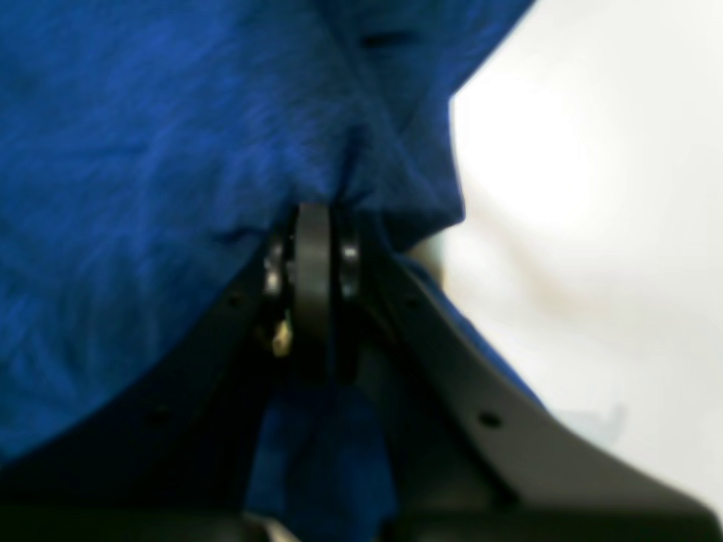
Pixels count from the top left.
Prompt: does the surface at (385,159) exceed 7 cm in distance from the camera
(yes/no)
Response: Yes.

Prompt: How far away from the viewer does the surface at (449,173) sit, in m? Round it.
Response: Around 0.13 m.

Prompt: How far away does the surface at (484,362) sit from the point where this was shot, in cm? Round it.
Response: Around 7 cm.

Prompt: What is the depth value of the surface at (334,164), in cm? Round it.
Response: Around 12 cm.

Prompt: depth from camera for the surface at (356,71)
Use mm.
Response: Around 115 mm.

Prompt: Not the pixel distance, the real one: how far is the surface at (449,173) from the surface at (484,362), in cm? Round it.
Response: Around 7 cm.

